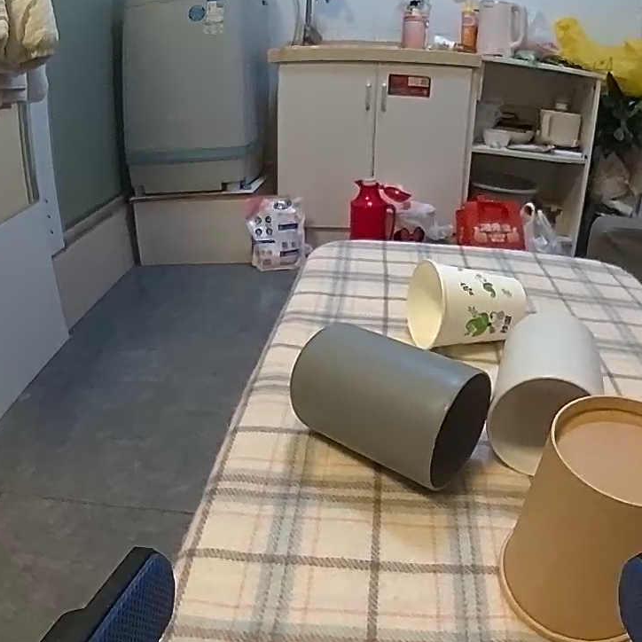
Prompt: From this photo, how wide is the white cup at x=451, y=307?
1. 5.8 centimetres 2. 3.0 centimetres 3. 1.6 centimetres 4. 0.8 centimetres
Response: 1.

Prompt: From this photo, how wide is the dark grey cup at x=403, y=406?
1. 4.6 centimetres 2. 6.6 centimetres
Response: 2.

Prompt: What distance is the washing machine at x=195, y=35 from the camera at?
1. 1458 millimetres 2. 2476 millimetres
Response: 1.

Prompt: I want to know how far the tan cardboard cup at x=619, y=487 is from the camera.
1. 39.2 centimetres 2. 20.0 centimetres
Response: 2.

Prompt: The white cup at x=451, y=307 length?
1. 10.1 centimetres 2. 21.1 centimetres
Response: 1.

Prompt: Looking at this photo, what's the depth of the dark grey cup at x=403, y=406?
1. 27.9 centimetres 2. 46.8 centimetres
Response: 1.

